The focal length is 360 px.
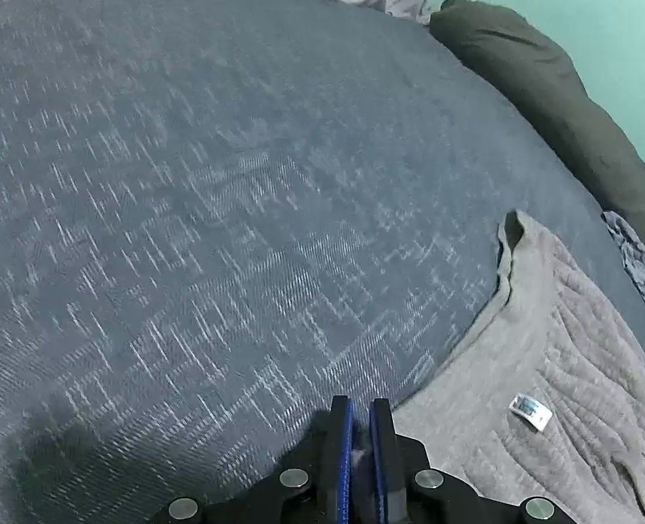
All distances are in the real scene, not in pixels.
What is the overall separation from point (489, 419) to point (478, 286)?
3.75 inches

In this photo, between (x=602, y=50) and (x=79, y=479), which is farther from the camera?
(x=602, y=50)

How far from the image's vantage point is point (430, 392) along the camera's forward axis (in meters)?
0.15

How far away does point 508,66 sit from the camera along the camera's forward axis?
0.69 m

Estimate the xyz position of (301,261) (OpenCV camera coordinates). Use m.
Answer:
(-0.009, 0.000, 0.163)

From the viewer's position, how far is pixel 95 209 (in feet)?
0.41

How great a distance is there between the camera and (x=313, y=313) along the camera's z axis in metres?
0.15

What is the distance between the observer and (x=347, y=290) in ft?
0.54

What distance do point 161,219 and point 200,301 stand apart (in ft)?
0.14

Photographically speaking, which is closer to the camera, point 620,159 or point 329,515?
point 329,515

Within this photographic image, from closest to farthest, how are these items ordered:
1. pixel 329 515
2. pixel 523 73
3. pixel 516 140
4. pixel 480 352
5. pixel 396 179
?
pixel 329 515 < pixel 480 352 < pixel 396 179 < pixel 516 140 < pixel 523 73

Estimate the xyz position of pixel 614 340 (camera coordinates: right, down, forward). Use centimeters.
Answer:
(24.7, 5.8, 22.7)

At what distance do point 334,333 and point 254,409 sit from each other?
1.96 inches

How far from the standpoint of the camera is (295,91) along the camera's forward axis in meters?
0.26

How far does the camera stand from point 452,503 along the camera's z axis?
58mm

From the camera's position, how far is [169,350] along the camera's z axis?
0.361ft

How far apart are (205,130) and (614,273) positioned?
604mm

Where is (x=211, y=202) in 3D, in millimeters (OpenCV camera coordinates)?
(-50, -28, 157)

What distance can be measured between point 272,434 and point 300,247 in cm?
8.6

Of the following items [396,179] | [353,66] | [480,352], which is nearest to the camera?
[480,352]

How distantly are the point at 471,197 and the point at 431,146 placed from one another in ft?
0.21

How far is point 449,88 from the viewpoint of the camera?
540 millimetres

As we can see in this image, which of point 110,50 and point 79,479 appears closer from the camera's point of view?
point 79,479
